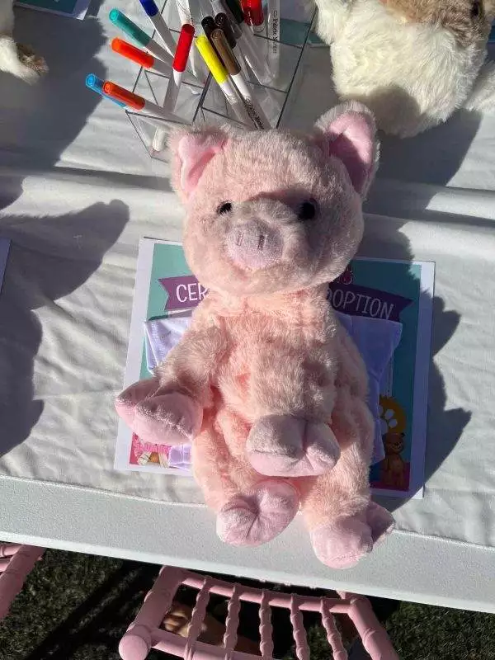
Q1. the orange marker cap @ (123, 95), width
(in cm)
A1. 1.3 cm

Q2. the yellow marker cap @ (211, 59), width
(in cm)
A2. 1.3 cm

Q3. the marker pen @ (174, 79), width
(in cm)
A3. 1.2 cm

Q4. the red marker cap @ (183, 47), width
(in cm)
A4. 1.2 cm

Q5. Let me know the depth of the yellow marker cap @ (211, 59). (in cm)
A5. 70.1 cm

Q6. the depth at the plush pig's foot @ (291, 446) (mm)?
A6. 633 mm

